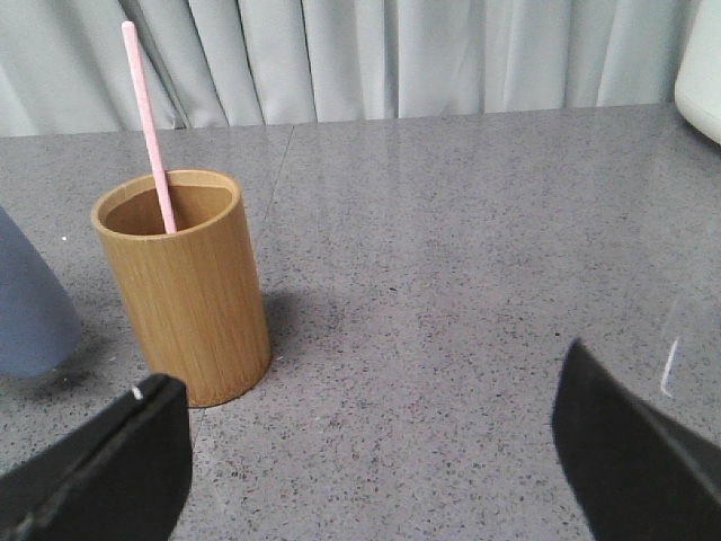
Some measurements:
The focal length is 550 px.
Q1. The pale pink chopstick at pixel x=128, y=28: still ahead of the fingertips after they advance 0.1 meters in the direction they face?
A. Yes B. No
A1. A.

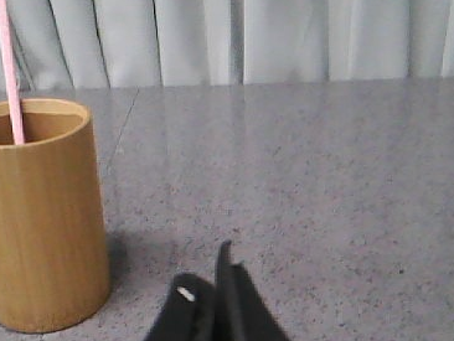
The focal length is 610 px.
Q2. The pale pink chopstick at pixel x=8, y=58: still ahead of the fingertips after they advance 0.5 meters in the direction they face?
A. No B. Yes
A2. A.

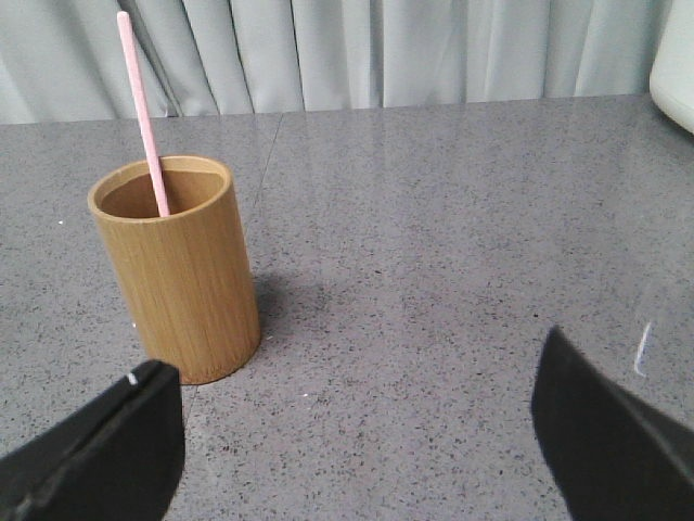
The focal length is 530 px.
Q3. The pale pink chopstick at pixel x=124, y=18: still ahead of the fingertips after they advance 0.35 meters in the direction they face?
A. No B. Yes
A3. A.

